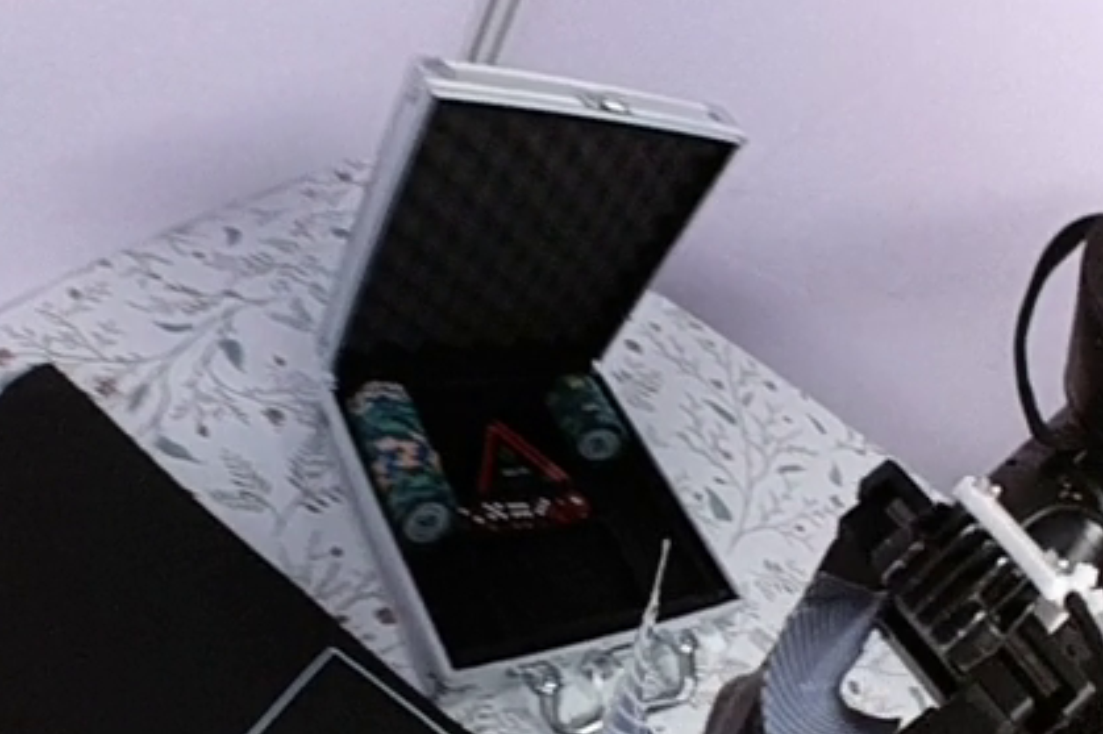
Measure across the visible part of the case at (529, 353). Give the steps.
Physical size ≈ 30.6 cm
Edge pixels: (526, 682), (533, 74)
Size in the image = √((533 − 526)² + (682 − 74)²) = 608 px
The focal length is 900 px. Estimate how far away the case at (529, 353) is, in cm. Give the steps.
Depth = focal length × physical size / size in the image = 900 × 30.6 / 608 = 45.3 cm
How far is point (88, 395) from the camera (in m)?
0.467
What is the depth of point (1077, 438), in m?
0.257
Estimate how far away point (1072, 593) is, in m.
0.190
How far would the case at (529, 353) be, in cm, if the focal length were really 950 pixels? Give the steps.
Depth = focal length × physical size / size in the image = 950 × 30.6 / 608 = 47.8 cm
